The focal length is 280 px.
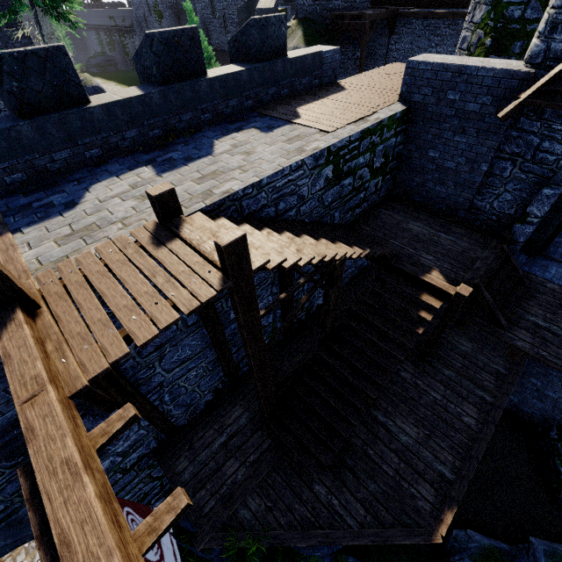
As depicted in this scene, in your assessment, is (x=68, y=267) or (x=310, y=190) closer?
(x=68, y=267)

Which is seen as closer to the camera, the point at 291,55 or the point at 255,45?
the point at 255,45

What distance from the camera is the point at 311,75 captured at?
31.0 feet

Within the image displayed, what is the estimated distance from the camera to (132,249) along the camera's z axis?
388 cm

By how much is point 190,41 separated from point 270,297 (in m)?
6.58

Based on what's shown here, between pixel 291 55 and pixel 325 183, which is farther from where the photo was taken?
pixel 291 55

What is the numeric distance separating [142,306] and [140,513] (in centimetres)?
253

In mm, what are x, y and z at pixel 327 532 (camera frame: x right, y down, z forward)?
(1040, 5676, 6340)

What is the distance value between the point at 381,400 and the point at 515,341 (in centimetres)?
373

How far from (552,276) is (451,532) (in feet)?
27.9

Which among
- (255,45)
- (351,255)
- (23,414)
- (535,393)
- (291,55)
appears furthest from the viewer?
(535,393)

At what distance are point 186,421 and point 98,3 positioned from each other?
101296 millimetres

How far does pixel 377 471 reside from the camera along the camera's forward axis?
23.2ft

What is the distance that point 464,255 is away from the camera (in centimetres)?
782

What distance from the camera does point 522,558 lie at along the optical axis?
7.71 m

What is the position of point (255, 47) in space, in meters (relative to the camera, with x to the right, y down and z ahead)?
(-0.73, -6.56, 7.91)

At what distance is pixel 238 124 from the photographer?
7727 millimetres

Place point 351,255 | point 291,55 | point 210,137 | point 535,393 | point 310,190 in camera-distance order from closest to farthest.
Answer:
point 351,255 → point 310,190 → point 210,137 → point 291,55 → point 535,393

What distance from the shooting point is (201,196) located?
5.17 metres

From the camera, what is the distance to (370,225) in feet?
29.5

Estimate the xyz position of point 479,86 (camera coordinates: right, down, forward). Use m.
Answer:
(4.89, -4.80, 6.93)

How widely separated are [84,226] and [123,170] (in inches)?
78.3

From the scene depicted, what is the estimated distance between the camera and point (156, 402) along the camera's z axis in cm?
662
